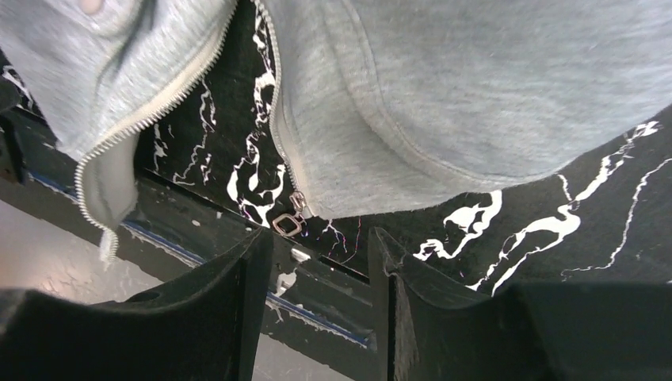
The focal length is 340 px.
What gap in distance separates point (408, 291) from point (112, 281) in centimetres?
40.2

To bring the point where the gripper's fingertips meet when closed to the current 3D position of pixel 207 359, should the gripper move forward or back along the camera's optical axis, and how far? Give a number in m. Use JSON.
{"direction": "back", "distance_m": 0.079}

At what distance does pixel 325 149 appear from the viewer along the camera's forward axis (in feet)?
0.673

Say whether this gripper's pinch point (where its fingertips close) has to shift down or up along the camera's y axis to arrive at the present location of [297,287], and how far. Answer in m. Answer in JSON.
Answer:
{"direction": "down", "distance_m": 0.059}

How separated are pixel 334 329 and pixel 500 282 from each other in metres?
0.142

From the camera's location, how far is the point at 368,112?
18.3cm

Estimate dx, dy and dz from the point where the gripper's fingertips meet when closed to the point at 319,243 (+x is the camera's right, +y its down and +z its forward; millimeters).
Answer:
(-4, 18, 100)

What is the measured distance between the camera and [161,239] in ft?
1.011

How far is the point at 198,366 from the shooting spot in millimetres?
67

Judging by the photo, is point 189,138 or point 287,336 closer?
point 189,138

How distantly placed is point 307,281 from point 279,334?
82mm

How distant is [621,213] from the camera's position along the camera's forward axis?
17.3cm

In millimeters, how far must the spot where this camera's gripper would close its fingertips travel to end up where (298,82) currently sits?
91

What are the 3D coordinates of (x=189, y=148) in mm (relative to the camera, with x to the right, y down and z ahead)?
(-105, -33, 244)

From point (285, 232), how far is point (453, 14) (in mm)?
174

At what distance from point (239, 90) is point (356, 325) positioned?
201 mm

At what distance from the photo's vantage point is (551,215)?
0.609 ft

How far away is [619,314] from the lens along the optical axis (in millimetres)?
32

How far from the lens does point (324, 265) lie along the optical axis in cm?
26.0

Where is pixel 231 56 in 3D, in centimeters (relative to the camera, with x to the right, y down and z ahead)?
(-6.1, -8.0, 19.9)

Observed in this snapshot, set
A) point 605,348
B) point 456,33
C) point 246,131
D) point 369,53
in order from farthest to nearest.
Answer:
point 246,131 → point 369,53 → point 456,33 → point 605,348

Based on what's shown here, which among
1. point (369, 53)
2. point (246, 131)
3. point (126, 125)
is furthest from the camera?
point (246, 131)

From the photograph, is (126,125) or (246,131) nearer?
(126,125)

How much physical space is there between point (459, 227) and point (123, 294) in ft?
1.209

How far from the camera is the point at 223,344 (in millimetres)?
80

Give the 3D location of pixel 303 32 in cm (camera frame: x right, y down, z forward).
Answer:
(-1.7, -8.3, 17.6)

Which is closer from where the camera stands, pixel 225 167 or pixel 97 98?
pixel 97 98
